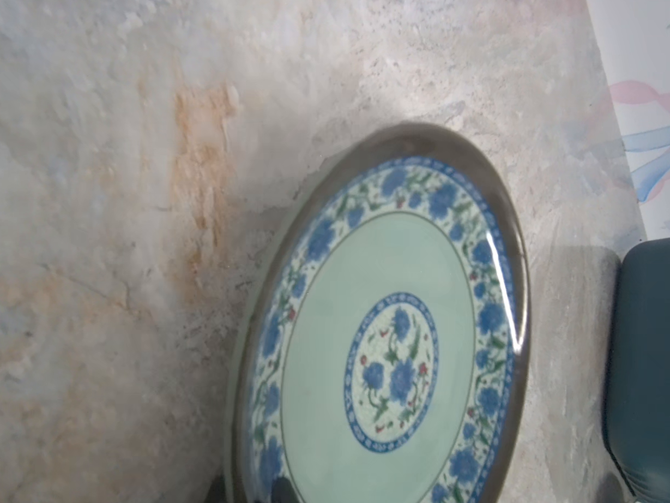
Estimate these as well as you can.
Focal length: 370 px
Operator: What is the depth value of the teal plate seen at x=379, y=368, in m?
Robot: 0.127
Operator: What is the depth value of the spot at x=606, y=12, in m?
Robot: 0.452
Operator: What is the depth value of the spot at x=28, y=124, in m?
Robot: 0.064
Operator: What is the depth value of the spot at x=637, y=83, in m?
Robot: 0.497
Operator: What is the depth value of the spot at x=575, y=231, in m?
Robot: 0.344
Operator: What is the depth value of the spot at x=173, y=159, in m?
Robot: 0.087
